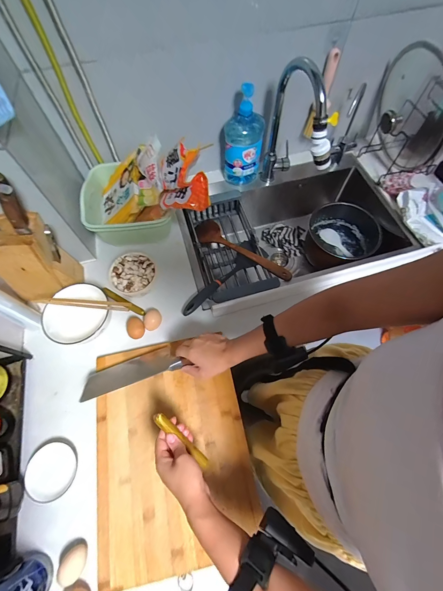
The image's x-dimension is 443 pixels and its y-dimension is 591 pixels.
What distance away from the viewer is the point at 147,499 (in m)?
0.50

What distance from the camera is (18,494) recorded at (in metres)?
0.50

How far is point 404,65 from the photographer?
0.66 metres

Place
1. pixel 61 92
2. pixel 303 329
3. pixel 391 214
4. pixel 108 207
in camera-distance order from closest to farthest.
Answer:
pixel 303 329, pixel 61 92, pixel 108 207, pixel 391 214

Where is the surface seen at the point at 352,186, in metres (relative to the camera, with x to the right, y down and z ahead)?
(0.461, -0.386, 0.915)

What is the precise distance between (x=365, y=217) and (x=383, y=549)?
904mm

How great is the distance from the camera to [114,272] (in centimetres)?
65.2

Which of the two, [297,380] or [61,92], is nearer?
[297,380]

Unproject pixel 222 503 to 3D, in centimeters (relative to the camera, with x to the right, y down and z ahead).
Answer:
(0.2, 39.7, 49.5)

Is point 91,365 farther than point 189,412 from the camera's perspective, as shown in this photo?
Yes

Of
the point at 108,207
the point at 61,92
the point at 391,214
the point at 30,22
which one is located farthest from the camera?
the point at 391,214

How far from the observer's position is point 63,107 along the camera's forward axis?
2.001 ft

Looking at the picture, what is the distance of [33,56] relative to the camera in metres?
0.52

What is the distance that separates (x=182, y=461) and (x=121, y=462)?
0.22 metres

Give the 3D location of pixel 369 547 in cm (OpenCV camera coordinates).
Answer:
(13.3, 22.5, 23.2)

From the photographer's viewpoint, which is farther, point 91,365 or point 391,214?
point 391,214

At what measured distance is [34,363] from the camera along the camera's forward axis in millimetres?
621

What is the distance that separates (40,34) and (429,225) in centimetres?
102.4

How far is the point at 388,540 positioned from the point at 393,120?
92.1 cm

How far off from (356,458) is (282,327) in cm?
20.2

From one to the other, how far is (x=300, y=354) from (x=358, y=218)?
675mm

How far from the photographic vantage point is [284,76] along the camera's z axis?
57.9cm

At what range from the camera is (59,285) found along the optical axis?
2.168ft
